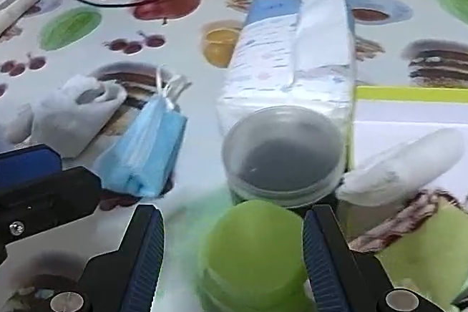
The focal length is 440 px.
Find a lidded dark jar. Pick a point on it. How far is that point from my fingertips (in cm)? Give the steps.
Where the fingertips would meet: pixel (232, 228), depth ~ 12.9 cm
Lidded dark jar: pixel (283, 157), depth ~ 23.6 cm
Forward = object depth - fingertip depth = 23.6 - 12.9 = 10.7 cm
Right of the fingertips ~ 2.8 cm
Down from the fingertips ~ -0.9 cm
Total distance = sqrt(forward**2 + right**2 + down**2) = sqrt(10.7**2 + 2.8**2 + (-0.9)**2) = 11.1 cm
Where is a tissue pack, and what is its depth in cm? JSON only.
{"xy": [293, 57], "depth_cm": 28.0}
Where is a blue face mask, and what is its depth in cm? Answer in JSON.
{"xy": [143, 150], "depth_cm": 29.7}
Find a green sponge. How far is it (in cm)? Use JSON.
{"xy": [250, 265], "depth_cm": 18.8}
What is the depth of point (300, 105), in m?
0.263
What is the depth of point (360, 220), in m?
0.224
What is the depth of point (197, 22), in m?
0.478
